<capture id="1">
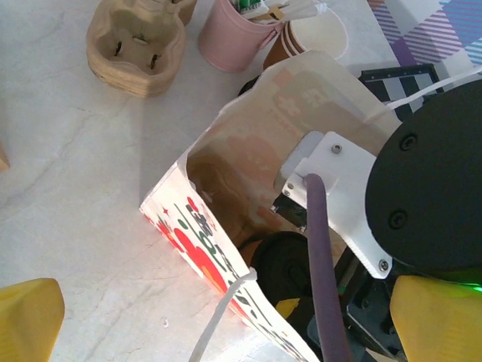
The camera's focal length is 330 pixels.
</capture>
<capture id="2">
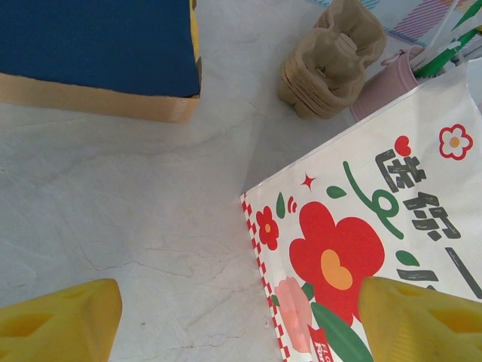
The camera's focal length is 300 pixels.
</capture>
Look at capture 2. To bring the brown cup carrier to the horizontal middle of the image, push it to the left.
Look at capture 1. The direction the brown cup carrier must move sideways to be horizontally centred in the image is right.
